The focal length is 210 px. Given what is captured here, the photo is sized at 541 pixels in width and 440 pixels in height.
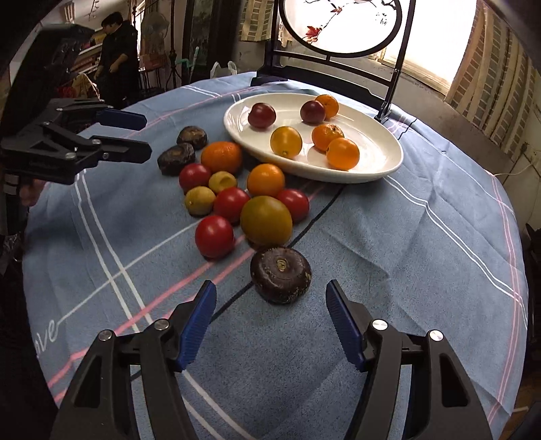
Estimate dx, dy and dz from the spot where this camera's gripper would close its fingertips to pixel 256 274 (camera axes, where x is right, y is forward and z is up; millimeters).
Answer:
(-11, 2, 8)

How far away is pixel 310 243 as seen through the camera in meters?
0.172

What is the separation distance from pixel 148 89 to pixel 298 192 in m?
3.551

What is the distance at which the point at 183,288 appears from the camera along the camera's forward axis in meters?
0.135

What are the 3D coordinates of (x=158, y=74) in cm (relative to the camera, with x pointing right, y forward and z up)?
(-160.0, 199.1, 220.6)

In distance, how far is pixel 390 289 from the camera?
13.5cm

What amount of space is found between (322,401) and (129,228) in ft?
0.677

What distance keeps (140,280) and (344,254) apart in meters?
0.163

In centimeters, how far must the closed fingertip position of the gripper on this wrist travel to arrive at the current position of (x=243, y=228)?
4.9

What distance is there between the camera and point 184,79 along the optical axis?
143.5 cm

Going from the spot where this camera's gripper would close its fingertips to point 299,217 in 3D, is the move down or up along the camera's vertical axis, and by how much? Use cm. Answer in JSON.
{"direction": "up", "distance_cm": 4.8}

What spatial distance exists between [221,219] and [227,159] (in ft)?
0.248

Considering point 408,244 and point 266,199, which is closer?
point 266,199

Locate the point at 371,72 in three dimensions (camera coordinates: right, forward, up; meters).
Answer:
(0.532, 0.777, 0.845)

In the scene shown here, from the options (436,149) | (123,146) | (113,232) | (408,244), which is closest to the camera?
(123,146)

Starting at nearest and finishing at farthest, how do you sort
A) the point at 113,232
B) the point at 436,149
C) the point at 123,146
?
the point at 123,146
the point at 113,232
the point at 436,149

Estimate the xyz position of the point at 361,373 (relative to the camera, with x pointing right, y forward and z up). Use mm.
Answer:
(61, 107, -96)

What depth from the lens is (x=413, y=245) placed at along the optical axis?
0.581ft

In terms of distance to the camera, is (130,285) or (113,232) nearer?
(130,285)

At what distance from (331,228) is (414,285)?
97 mm

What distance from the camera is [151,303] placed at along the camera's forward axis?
122 mm

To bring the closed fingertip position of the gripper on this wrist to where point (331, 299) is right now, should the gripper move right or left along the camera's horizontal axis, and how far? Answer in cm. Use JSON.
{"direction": "right", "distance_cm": 3.1}

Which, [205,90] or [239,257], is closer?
[239,257]

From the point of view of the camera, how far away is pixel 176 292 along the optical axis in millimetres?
131

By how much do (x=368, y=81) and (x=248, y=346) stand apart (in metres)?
1.261

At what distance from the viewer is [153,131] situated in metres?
0.260

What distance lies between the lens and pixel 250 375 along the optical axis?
0.343 ft
